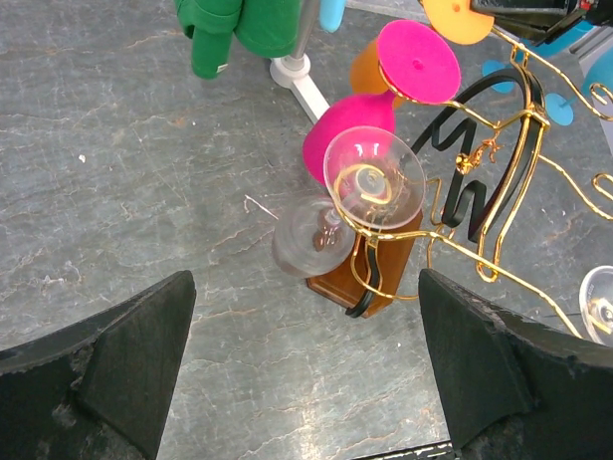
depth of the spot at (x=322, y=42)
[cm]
63.6 cm.
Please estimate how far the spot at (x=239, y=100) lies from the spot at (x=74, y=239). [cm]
28.4 cm.
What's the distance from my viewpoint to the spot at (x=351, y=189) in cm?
23.6 cm.
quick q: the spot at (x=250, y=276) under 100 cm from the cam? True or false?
True.
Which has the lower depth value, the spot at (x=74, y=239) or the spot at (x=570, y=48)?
The spot at (x=74, y=239).
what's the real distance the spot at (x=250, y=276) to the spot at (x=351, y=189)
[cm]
27.9 cm.
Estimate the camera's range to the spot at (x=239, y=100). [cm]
55.7 cm.
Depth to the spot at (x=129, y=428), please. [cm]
9.5 cm.
